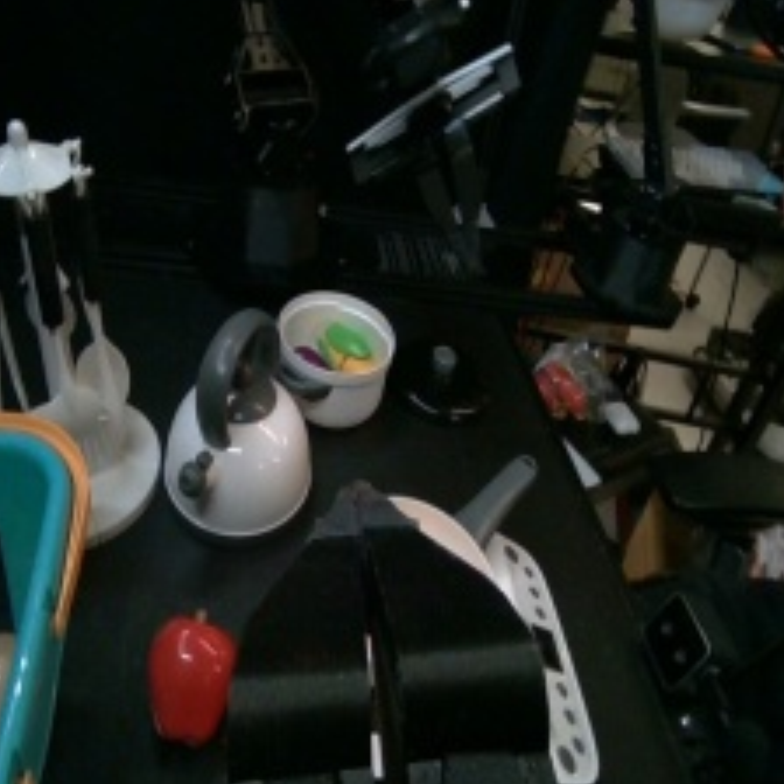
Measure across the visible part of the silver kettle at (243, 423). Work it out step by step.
Real span: about 9.8 cm
Opposite edges: (173, 423), (302, 423)
Apparent span = 302 - 173 = 129 px
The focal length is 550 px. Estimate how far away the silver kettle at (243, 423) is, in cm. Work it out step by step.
Distance from the camera = focal length * real span / apparent span = 550 * 9.8 / 129 = 41.8 cm
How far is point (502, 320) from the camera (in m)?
0.680
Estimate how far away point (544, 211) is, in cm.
87.7
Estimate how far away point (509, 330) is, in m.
0.667
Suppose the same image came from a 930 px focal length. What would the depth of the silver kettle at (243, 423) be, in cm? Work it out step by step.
Distance from the camera = focal length * real span / apparent span = 930 * 9.8 / 129 = 70.7 cm
